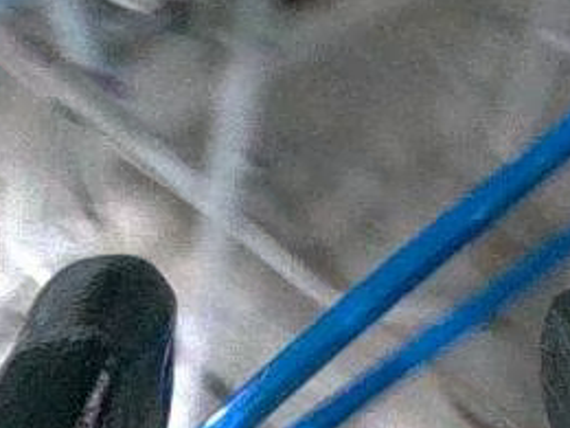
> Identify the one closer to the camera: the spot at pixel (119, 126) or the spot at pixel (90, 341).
Looks like the spot at pixel (90, 341).
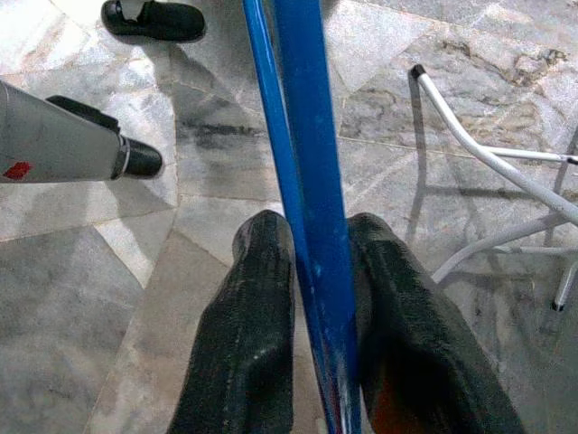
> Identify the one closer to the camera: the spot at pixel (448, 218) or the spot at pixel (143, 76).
Looks like the spot at pixel (143, 76).
